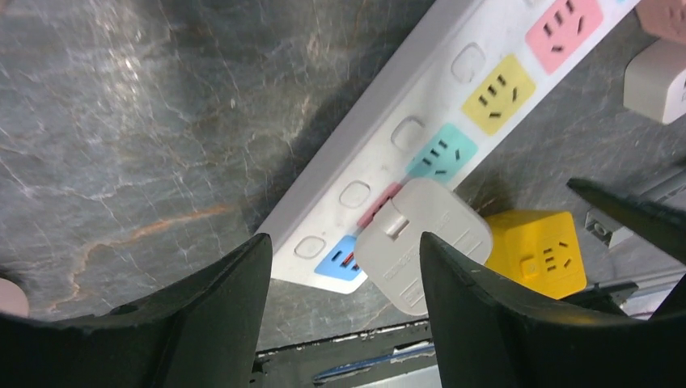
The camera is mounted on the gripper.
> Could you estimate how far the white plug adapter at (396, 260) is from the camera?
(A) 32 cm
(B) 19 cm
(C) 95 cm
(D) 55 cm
(B) 19 cm
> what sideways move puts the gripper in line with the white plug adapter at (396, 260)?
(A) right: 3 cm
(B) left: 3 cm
(A) right: 3 cm
